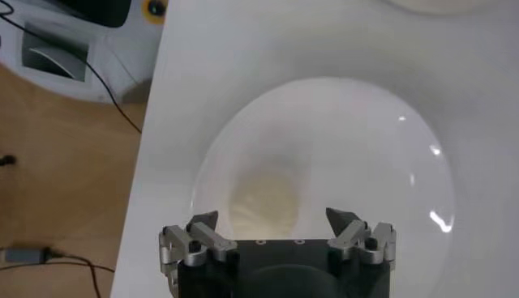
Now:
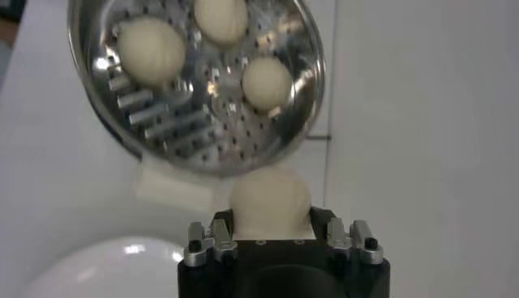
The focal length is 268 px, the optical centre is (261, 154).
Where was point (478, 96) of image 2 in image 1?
out of view
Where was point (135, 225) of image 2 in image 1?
[343, 78]
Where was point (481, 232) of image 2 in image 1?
out of view
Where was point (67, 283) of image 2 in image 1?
[268, 135]
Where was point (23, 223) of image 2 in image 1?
[220, 53]
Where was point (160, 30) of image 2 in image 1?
out of view
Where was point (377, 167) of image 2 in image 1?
out of view
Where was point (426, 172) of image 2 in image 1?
out of view
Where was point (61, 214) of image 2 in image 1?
[259, 48]
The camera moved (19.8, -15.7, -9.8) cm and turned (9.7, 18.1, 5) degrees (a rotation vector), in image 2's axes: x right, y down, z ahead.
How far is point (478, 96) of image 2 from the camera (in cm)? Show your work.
Match in image 1: out of view, so can't triangulate
Estimated depth: about 38.7 cm
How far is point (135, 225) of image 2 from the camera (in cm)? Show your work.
Match in image 1: (343, 78)
Lens distortion: small
Without the rotation = (343, 78) rotated by (-9.7, -18.1, -5) degrees = (250, 125)
Parallax in x = 250 - 135 = 115 px
Pixels from centre = 250 - 261 = -11 px
Depth = (focal length * move right - pixels from centre * move ahead) / parallax = (268 * 19.8 - (-11) * (-9.8)) / 115 = (5306.4 - 107.8) / 115 = 5198.6 / 115 = 45.2 cm
